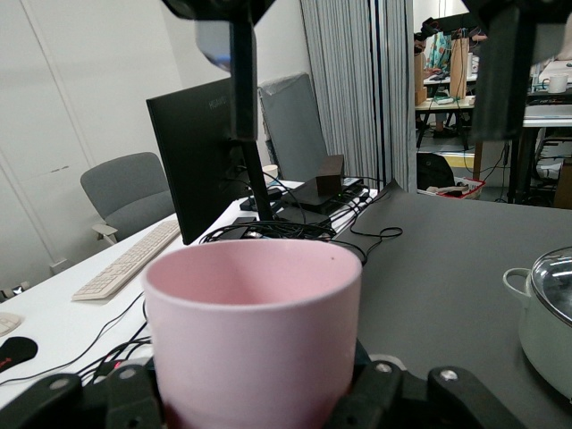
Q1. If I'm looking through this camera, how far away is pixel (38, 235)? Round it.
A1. About 196 cm.

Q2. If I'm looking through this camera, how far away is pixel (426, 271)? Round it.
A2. About 78 cm.

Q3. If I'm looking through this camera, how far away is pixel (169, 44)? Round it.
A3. About 240 cm.

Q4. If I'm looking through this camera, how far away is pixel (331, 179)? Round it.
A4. About 114 cm.

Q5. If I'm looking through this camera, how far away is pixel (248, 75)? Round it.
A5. About 20 cm.

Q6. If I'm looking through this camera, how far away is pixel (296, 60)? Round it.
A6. About 237 cm.

